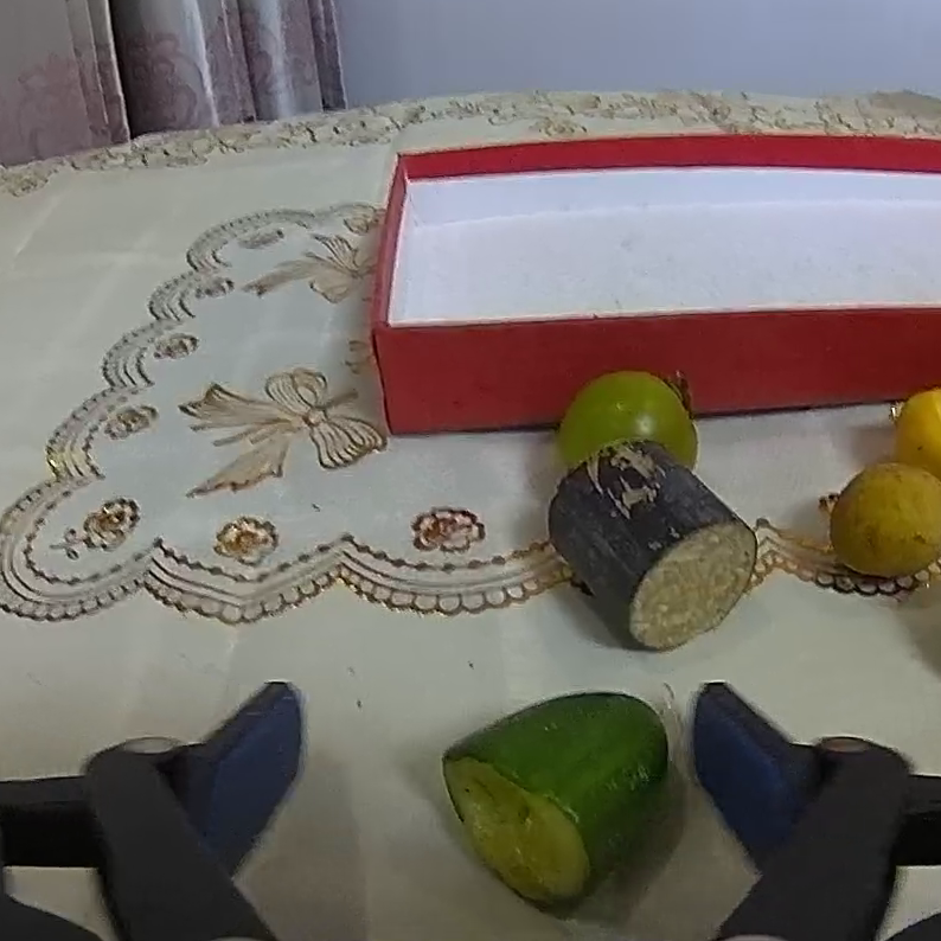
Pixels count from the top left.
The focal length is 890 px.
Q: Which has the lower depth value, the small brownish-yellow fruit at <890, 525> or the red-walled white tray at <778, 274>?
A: The small brownish-yellow fruit sits closer.
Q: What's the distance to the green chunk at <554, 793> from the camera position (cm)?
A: Maybe 13.2 centimeters.
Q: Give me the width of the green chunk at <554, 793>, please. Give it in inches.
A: That'd be about 1.5 inches.
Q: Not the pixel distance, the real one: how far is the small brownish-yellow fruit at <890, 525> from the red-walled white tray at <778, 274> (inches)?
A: Approximately 6.8 inches.
